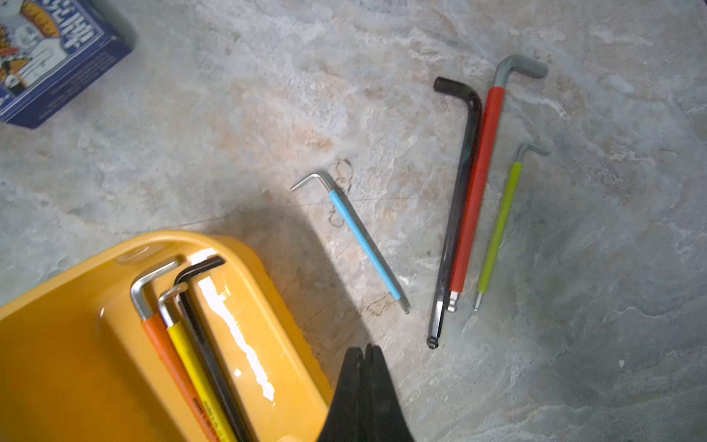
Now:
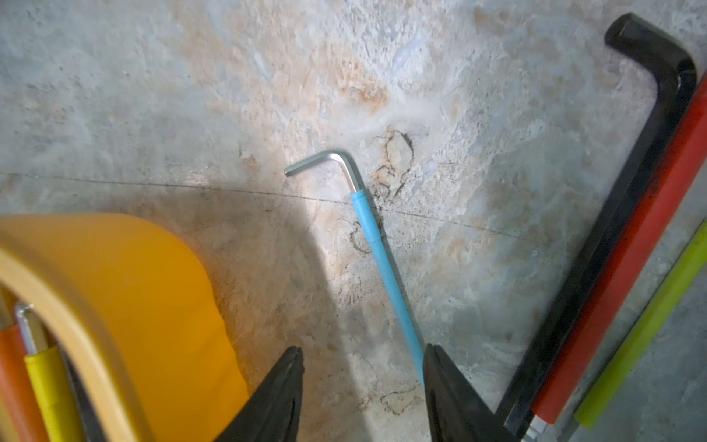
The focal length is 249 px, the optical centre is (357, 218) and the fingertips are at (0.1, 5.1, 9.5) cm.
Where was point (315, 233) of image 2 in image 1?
[310, 223]
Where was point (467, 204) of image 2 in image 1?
[387, 187]
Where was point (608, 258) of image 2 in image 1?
[465, 197]
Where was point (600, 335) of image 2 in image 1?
[472, 239]
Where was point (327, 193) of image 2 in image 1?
[311, 199]
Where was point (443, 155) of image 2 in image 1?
[368, 165]
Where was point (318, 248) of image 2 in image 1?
[313, 231]
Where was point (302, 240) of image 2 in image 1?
[303, 228]
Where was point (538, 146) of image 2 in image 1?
[416, 148]
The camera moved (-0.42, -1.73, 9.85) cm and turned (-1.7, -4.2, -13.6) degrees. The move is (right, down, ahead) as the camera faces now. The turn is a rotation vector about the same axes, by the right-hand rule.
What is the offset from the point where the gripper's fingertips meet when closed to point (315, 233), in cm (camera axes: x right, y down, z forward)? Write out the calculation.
Same point in image 1: (310, 223)
Lens distortion: small
Without the rotation = (310, 223) rotated by (1.7, 4.2, 13.6) degrees = (330, 207)
Disparity in y = 207 - 233 = -26 px
Pixels from centre = 207 - 218 = -11 px
Depth = (focal length · move down - pixels from centre · move ahead) / disparity = (249 · (-1.73) - (-11) · 9.85) / (-26) = (-430.77 - (-108.35)) / (-26) = -322.42 / (-26) = 12.4 cm
Right of the camera = (x - centre x) · depth / focal length = (315 - 357) · 12.4 / 249 = -2.1 cm
Down from the camera = (y - centre y) · depth / focal length = (233 - 218) · 12.4 / 249 = 0.7 cm
From the fingertips = (right, down, depth) - fingertips = (-2.1, 0.7, 12.4) - (0.1, 5.1, 9.5) = (-2.2, -4.4, 2.9) cm
Between the fingers? no
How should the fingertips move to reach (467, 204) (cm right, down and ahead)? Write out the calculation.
Same point in image 1: (387, 187)
Lens distortion: small
Without the rotation = (387, 187) rotated by (1.7, 4.2, 13.6) degrees = (413, 189)
Disparity in x = 413 - 467 = -54 px
Pixels from centre = 413 - 357 = 56 px
Depth = (focal length · move right - pixels from centre · move ahead) / disparity = (249 · (-0.42) - 56 · 9.85) / (-54) = (-104.58 - 551.6) / (-54) = -656.18 / (-54) = 12.2 cm
Right of the camera = (x - centre x) · depth / focal length = (467 - 357) · 12.2 / 249 = 5.4 cm
Down from the camera = (y - centre y) · depth / focal length = (204 - 218) · 12.2 / 249 = -0.7 cm
From the fingertips = (right, down, depth) - fingertips = (5.4, -0.7, 12.2) - (0.1, 5.1, 9.5) = (5.3, -5.8, 2.7) cm
Between the fingers? no
